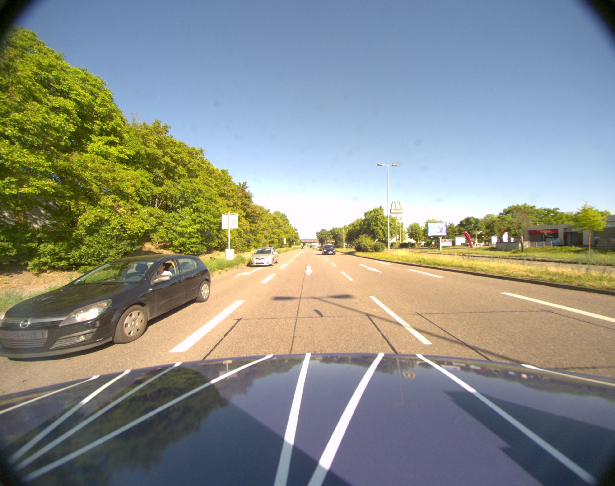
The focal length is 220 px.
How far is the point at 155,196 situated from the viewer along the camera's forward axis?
19.7m

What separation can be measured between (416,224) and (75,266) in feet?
241

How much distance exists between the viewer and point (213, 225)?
21.5m

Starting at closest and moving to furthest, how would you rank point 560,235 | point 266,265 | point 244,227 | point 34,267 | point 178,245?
point 34,267
point 266,265
point 178,245
point 244,227
point 560,235

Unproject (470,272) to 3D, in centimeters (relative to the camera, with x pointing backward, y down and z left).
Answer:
(-1012, 127, -756)

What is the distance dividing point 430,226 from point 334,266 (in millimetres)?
34257

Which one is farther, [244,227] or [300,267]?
[244,227]

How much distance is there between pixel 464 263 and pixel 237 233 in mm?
24935

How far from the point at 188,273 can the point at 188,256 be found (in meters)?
15.7

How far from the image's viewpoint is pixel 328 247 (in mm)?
35281

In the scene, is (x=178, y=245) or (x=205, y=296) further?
(x=178, y=245)

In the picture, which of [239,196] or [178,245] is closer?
[178,245]

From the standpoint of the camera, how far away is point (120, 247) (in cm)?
1114

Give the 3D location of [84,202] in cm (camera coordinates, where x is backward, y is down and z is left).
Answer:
(-960, -192, 998)

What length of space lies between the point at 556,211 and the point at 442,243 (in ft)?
88.6

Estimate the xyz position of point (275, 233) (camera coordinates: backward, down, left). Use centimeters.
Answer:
(-6362, -358, 973)

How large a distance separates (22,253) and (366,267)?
15.9 meters

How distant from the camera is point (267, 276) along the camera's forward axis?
12023 mm

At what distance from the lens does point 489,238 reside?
53.6 m

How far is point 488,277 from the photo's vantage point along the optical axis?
9.06 meters

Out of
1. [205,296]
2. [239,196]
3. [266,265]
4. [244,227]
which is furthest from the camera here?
[239,196]

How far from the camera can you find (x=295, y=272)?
43.7 feet

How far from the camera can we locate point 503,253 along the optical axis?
29.1m
